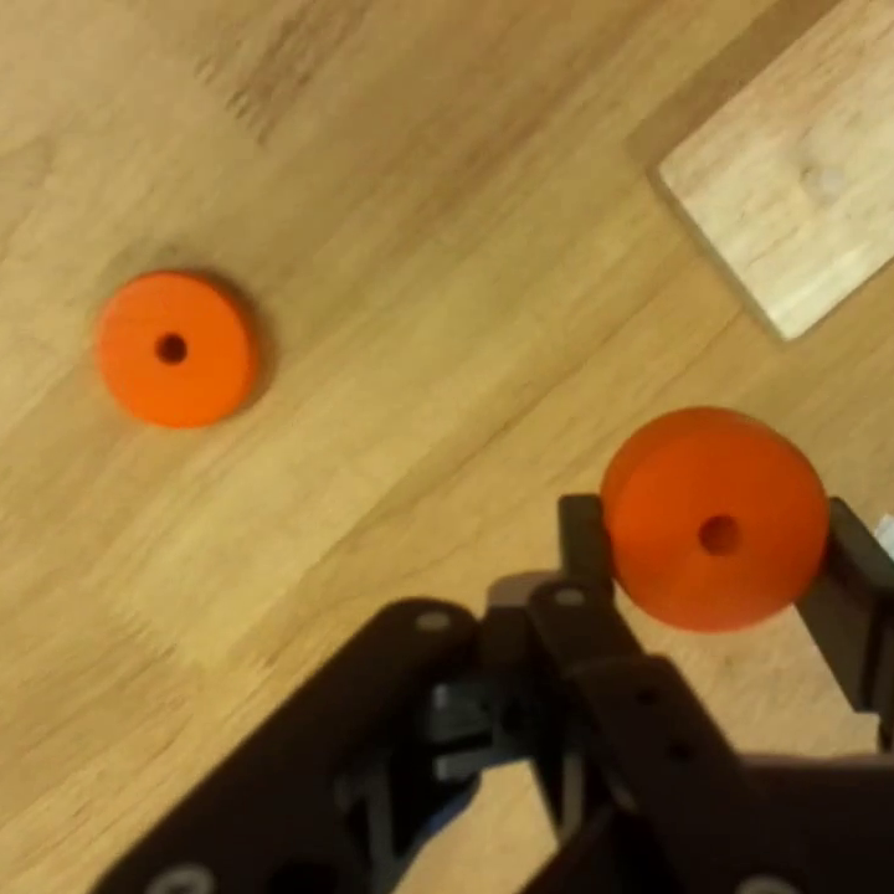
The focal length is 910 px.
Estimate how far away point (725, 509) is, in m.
0.149
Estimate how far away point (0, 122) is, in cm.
20.9
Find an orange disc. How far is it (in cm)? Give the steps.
Pixel: (715, 507)
Opposite edges: (695, 408), (739, 627)
Span in pixels = sqrt((739 - 695)^2 + (627 - 408)^2) = 223 px
Actual span: about 3.8 cm
Distance = focal length * actual span / span in pixels = 910 * 3.8 / 223 = 15.5 cm
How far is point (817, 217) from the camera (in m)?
0.215
